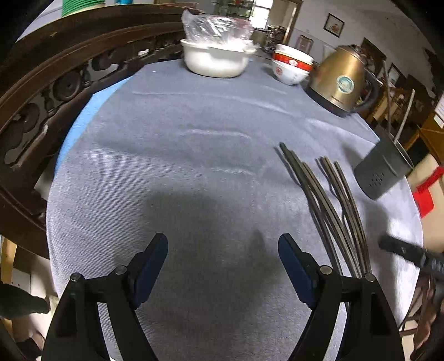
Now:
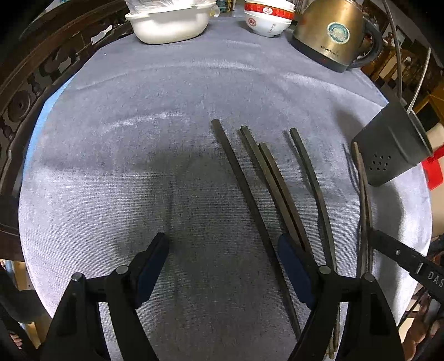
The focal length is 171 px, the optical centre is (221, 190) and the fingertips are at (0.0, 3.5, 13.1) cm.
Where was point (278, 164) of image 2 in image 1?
[314, 178]
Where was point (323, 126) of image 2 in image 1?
[336, 158]
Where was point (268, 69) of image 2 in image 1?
[296, 113]
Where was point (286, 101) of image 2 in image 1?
[311, 138]
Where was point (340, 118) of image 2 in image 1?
[346, 153]
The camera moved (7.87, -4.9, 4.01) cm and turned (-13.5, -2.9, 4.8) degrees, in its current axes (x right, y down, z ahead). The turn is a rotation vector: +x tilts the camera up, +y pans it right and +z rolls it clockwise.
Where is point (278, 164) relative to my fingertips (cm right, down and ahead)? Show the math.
Same point in image 1: (314, 178)
Lens distortion: too large to triangulate
Estimated depth ≈ 14.9 cm
Right of the camera ≈ 5.2 cm
Down from the camera ≈ -2.4 cm
From the fingertips = (right, down, depth) − fingertips = (5.2, -2.4, 14.9) − (0.0, 3.5, 13.1) = (5.2, -5.9, 1.8) cm
If I closed now, would that point be between the fingertips? no
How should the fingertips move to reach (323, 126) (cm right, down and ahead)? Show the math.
Same point in image 1: (336, 158)
Lens distortion: too large to triangulate
Estimated depth ≈ 17.5 cm
Right of the camera ≈ 12.8 cm
Down from the camera ≈ -8.0 cm
From the fingertips = (right, down, depth) − fingertips = (12.8, -8.0, 17.5) − (0.0, 3.5, 13.1) = (12.8, -11.5, 4.4) cm
If I closed now, would that point be between the fingertips? no
